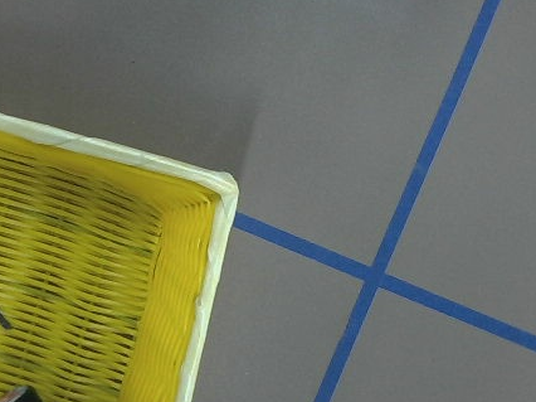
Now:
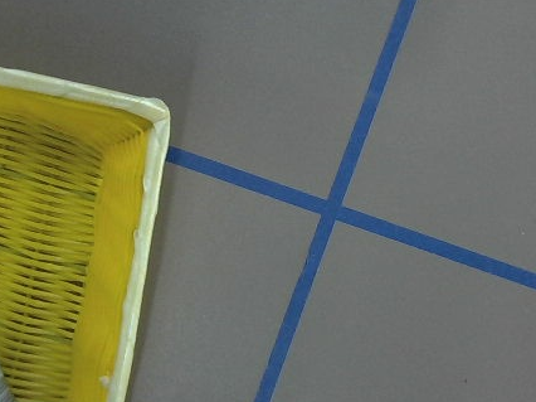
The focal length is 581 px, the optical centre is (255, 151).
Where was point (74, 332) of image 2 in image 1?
[122, 383]
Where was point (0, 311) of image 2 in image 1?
[51, 359]
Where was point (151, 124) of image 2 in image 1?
[219, 196]
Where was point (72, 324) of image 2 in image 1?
[120, 375]
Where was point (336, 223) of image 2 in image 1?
[378, 290]
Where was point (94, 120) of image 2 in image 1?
[162, 186]
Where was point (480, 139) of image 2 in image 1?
[521, 215]
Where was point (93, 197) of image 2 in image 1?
[150, 254]
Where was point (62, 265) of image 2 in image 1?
[114, 318]
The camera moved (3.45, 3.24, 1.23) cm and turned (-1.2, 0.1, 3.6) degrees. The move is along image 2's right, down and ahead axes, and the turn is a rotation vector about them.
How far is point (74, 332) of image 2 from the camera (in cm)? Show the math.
Same point in image 1: (122, 383)
Lens distortion: small
Without the rotation = (122, 383) rotated by (1.2, -0.1, -3.6) degrees = (136, 377)
Parallax in x = 136 - 74 = 62 px
Pixels from centre = 136 - 255 = -119 px
Depth = (focal length × move right - pixels from centre × move ahead) / parallax = (581 × 3.45 - (-119) × 1.23) / 62 = (2004.45 - (-146.37)) / 62 = 2150.82 / 62 = 34.7 cm
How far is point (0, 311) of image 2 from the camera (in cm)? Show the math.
Same point in image 1: (51, 359)
Lens distortion: small
Without the rotation = (51, 359) rotated by (1.2, -0.1, -3.6) degrees = (64, 358)
Parallax in x = 64 - 0 = 64 px
Pixels from centre = 64 - 255 = -191 px
Depth = (focal length × move right - pixels from centre × move ahead) / parallax = (581 × 3.45 - (-191) × 1.23) / 64 = (2004.45 - (-234.93)) / 64 = 2239.38 / 64 = 35.0 cm
